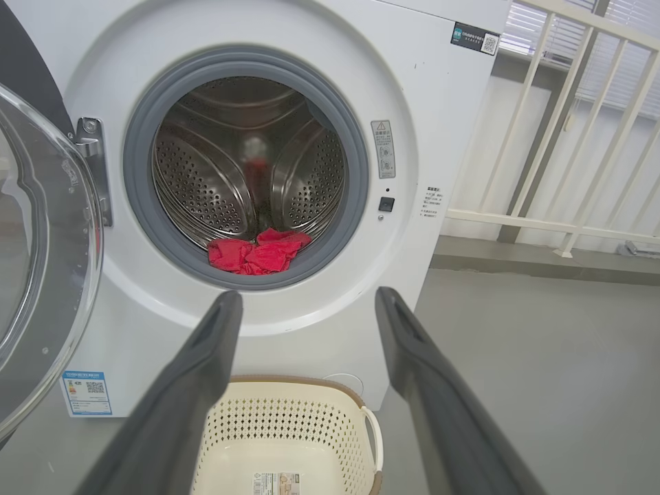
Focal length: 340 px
Input: Going by depth from the camera, is point (435, 58) the nearer one relative to point (395, 272)? Return a boolean.
Output: True
Input: How far does the camera sit from point (100, 438), in mm?
Output: Approx. 567 mm.
Input: Between point (293, 433) and point (395, 272), what's the distance, in mm?
Output: Approx. 369 mm.
Input: please estimate depth for point (293, 433)
Answer in mm.
Output: Approx. 624 mm.
